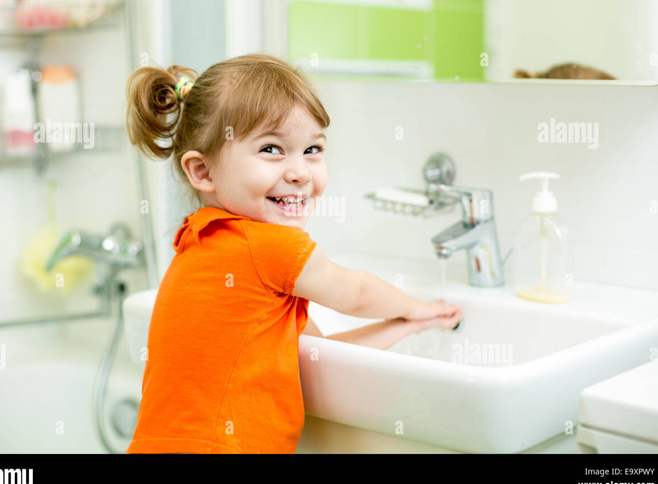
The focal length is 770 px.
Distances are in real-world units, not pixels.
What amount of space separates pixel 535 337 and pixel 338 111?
53 centimetres

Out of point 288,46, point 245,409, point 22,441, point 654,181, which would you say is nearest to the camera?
point 245,409

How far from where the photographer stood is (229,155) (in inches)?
31.8

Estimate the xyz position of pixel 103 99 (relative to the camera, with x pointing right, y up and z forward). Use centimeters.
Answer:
(-46, 29, 158)

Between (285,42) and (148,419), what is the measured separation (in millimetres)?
722

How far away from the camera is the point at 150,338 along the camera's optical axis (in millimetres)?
830

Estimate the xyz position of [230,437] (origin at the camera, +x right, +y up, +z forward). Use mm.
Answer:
(-96, -190, 751)

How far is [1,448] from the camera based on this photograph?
152 centimetres

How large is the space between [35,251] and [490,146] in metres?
0.98

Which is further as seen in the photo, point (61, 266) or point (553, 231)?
point (61, 266)

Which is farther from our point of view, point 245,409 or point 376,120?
point 376,120

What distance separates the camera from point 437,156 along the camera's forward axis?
3.98 feet

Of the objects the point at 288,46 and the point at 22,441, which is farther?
the point at 22,441

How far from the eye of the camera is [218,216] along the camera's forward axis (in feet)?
2.62

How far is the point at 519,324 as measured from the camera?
101 cm

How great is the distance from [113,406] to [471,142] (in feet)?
2.86

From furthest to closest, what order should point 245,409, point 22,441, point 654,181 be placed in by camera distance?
point 22,441, point 654,181, point 245,409

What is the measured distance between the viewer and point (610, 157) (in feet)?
3.40

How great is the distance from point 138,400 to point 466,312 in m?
0.73

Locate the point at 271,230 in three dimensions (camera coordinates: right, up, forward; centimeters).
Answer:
(-6, 1, 78)

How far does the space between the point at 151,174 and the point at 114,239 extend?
12.3 inches

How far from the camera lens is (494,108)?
45.1 inches

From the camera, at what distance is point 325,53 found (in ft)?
4.13
